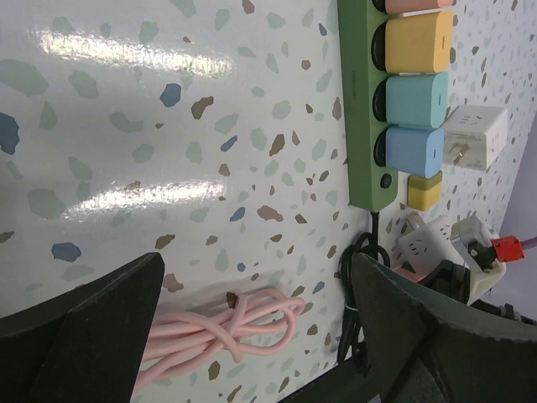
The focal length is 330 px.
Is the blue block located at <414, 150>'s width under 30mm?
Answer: No.
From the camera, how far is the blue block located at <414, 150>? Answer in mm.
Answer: It's about 287mm away.
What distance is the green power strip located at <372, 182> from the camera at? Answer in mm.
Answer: It's 321mm away.
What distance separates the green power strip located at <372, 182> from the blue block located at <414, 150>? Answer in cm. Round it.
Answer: They're about 5cm apart.
